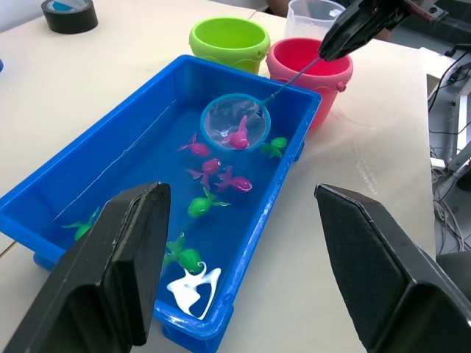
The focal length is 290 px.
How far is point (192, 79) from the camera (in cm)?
40.8
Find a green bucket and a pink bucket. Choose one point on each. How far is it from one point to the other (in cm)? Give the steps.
Green bucket: pixel (232, 42), depth ≈ 47.9 cm
Pink bucket: pixel (291, 54), depth ≈ 43.6 cm
Offset across the image ≈ 9.7 cm
Depth offset = 47.9 - 43.6 = 4.3 cm
Straight-line distance = √(offset across the image² + depth offset²) = √(9.7² + 4.3²) = 10.6 cm
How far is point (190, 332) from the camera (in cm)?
17.4
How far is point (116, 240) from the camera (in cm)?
6.0
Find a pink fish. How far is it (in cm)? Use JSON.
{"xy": [239, 183], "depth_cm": 32.4}
